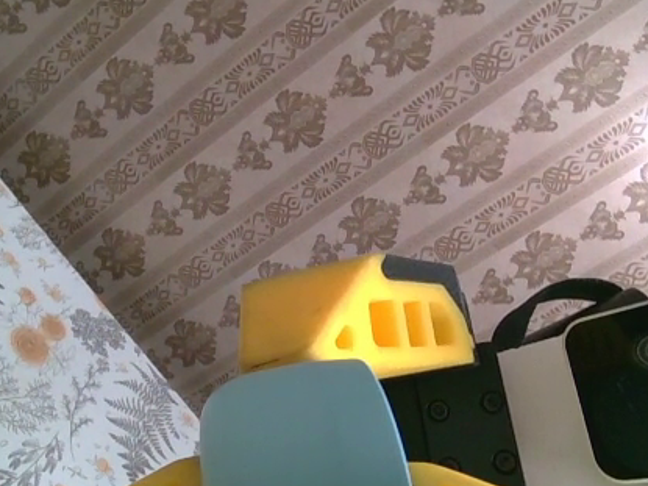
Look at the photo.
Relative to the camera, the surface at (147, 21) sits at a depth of 66 centimeters.
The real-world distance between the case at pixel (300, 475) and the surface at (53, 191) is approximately 73 centimeters.
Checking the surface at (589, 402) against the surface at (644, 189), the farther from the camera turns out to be the surface at (644, 189).
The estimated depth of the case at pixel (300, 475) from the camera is 7 centimeters.
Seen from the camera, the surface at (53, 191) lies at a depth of 72 centimeters.
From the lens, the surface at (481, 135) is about 65 centimeters away.
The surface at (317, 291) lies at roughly 12 centimeters from the camera.
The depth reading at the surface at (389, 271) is 13 centimeters.
